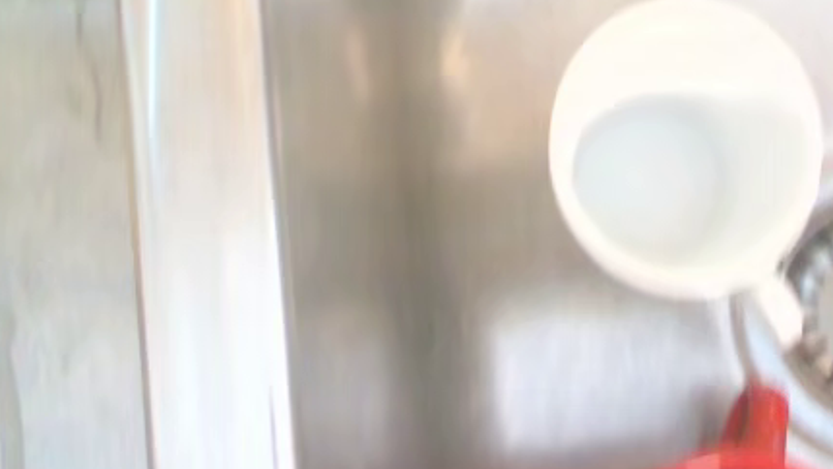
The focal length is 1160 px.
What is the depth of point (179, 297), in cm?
24.0
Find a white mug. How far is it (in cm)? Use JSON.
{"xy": [688, 123], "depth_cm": 42.1}
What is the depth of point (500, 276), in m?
0.43
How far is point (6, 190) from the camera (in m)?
0.43
